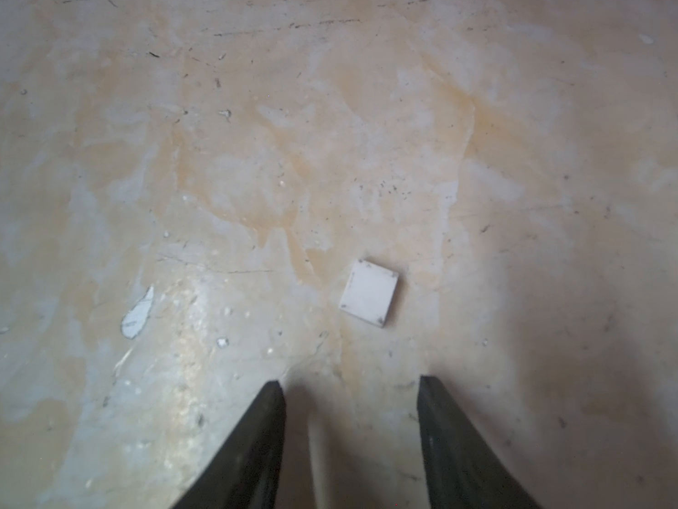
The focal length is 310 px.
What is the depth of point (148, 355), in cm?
10.5
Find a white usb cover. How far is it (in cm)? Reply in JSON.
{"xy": [368, 293], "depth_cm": 11.1}
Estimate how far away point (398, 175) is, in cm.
12.7
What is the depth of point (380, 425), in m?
0.098
